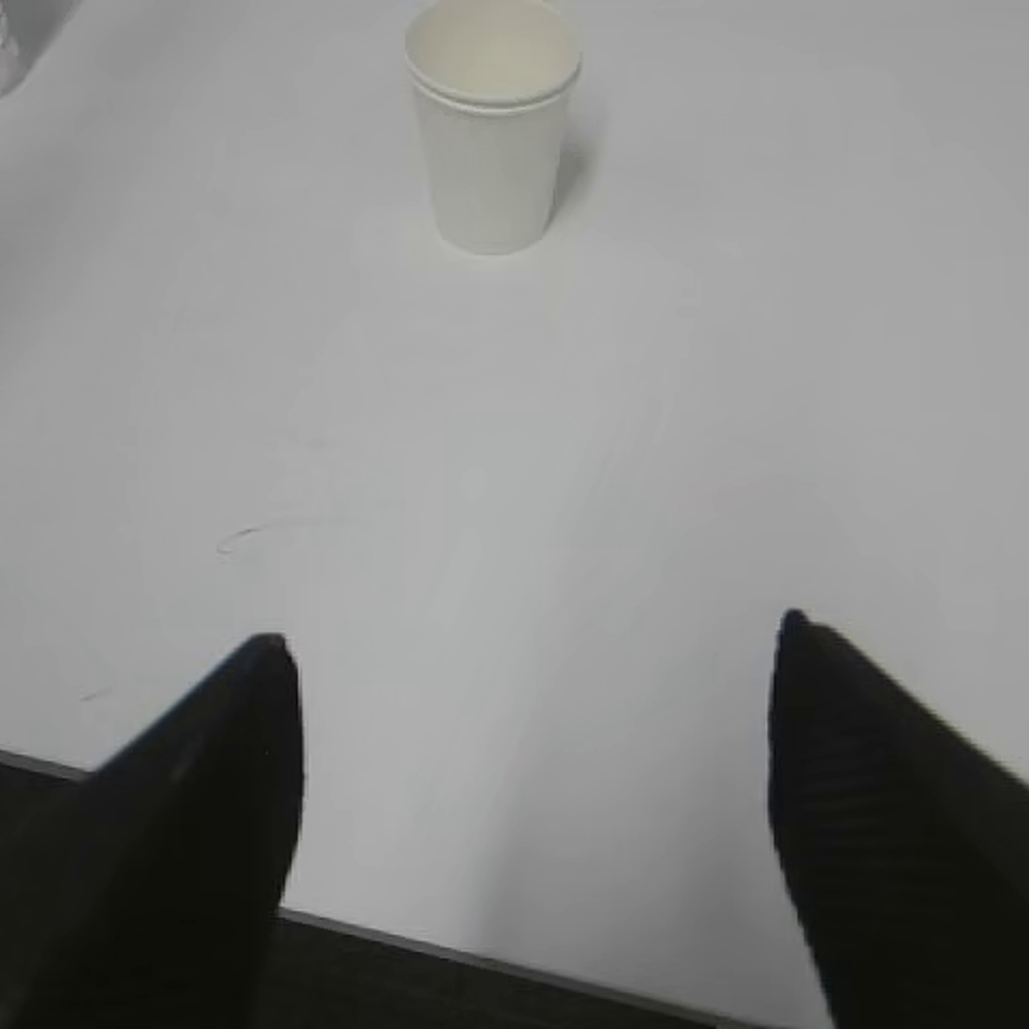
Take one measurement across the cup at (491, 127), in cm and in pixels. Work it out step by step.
True span ≈ 5.8 cm
Edges: (421, 127), (564, 127)
Span in the image = 564 - 421 = 143 px
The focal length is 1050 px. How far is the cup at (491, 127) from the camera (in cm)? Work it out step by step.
Distance = focal length * true span / span in the image = 1050 * 5.8 / 143 = 42.6 cm
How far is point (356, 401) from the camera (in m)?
0.428
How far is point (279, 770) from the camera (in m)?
0.111
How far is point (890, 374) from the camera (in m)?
0.453
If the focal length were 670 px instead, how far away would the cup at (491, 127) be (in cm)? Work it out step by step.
Distance = focal length * true span / span in the image = 670 * 5.8 / 143 = 27.2 cm
